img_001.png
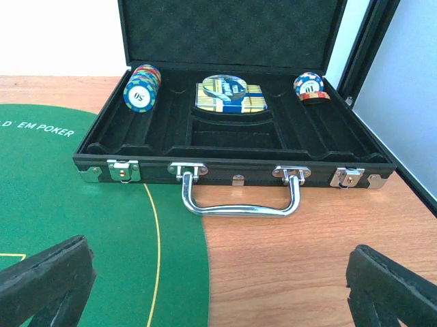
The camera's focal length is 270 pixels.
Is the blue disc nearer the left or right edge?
right
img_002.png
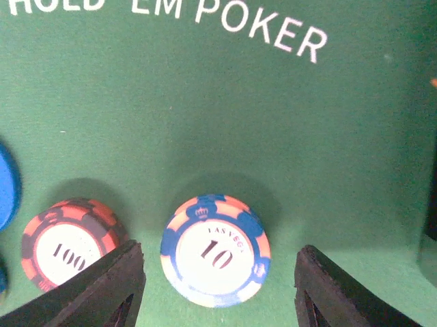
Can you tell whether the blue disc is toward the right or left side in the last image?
left
